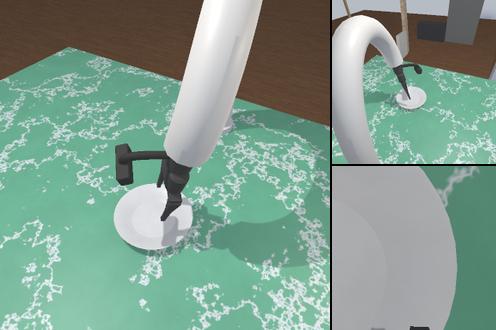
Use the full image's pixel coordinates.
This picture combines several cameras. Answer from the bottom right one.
Question: Find the distance between point (373, 193) and the camera. (in millimetres) No need to be exact.
Answer: 164

Question: What's the distance to point (384, 230) from the camera position in millimetres? No need to be exact.
Answer: 174

Question: Point (480, 301) and point (493, 204): distance in millimetres? No need to be exact.
Answer: 65

Question: depth of point (493, 204)
(in millimetres) No need to be exact.
Answer: 207

Question: Estimate the distance between the camera and point (359, 206). (in millimetres) No need to be exact.
Answer: 167

Question: What's the range from the camera to point (480, 301) in millimetres? No need to be exact.
Answer: 214

